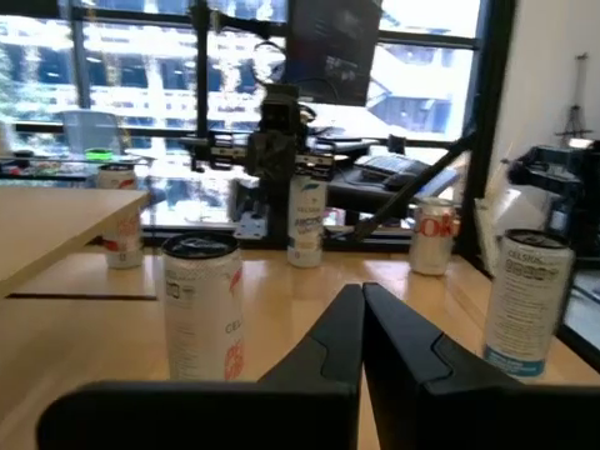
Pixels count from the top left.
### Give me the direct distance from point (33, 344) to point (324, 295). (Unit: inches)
13.7

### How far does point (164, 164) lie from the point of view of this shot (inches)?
126.7

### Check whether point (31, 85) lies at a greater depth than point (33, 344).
yes

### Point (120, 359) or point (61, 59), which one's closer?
point (120, 359)

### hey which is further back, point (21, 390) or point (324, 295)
point (324, 295)

